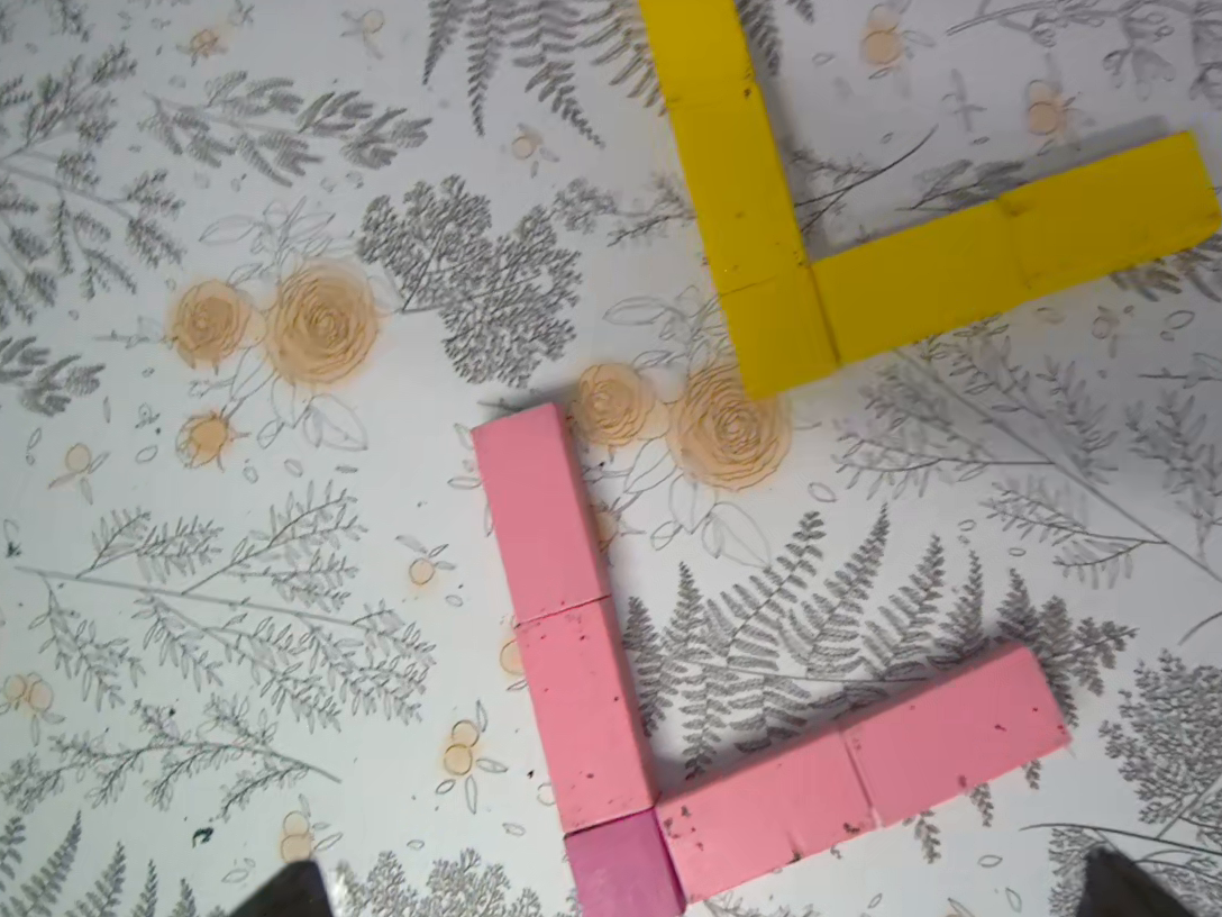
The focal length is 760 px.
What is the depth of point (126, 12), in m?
0.286
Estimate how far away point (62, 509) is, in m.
0.272
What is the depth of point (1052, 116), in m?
0.252
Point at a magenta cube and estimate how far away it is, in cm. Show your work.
Location: (620, 880)
Opposite edges: (576, 892), (672, 860)
Apparent size = √((672 - 576)² + (892 - 860)²) = 101 px
Physical size ≈ 3.1 cm
Distance = focal length × physical size / apparent size = 760 × 3.1 / 101 = 23.3 cm
